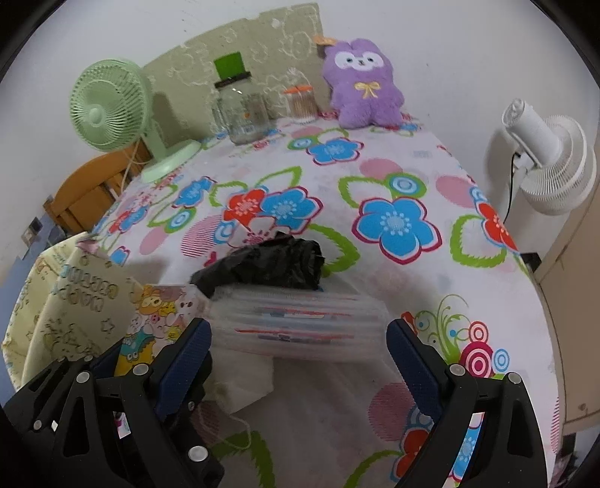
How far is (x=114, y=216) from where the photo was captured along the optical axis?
381mm

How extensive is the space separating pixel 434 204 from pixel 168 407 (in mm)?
258

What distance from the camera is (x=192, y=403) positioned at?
84 mm

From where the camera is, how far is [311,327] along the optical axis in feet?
0.409

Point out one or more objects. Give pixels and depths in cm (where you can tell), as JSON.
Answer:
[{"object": "purple plush toy", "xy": [362, 83], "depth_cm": 30.6}, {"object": "white pouch", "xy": [244, 379], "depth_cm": 11.6}, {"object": "clear plastic packet", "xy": [300, 319]}, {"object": "crumpled black bag", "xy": [270, 263], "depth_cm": 15.5}]

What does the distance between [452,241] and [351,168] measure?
0.155 meters

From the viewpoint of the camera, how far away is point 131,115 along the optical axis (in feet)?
0.936

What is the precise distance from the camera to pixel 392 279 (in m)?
0.161

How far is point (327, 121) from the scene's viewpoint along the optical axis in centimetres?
40.8

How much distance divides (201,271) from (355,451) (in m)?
0.167

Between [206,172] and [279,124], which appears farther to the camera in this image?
[279,124]

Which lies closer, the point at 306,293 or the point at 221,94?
the point at 306,293

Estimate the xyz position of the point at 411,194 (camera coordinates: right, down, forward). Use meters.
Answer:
(0.120, -0.066, 0.217)

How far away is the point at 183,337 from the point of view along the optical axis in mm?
90

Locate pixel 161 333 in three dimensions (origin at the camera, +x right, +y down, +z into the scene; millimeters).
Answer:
(-78, 43, 110)

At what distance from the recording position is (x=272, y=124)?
0.465 m

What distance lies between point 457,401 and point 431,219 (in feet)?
0.586

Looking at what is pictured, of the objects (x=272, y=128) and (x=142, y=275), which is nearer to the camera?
(x=142, y=275)
